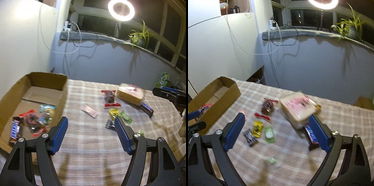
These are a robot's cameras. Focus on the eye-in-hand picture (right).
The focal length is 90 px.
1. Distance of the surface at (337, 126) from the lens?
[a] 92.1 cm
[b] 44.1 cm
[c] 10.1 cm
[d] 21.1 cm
d
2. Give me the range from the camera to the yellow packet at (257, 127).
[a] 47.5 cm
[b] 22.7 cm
b
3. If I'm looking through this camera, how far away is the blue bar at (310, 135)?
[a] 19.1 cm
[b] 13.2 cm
a
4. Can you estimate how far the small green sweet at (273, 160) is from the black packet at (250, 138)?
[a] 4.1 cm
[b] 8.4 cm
b
